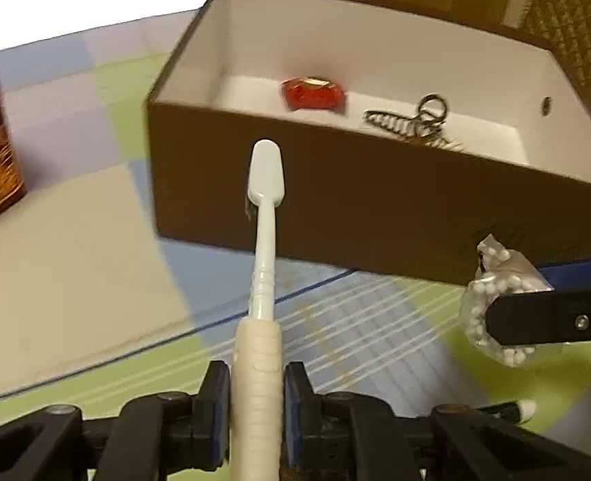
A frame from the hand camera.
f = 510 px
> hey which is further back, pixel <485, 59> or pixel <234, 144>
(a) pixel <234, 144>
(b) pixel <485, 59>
b
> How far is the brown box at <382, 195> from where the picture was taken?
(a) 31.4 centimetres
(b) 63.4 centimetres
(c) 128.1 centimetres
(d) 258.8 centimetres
a
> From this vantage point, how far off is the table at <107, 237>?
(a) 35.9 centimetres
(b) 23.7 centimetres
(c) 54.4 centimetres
a
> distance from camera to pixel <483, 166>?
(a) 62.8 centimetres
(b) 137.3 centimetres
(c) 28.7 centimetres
c
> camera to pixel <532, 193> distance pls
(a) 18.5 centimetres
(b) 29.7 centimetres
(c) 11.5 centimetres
b
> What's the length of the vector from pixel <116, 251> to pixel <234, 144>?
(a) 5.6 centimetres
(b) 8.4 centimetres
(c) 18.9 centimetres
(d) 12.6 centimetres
d
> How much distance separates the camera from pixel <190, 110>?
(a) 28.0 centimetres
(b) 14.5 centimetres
a
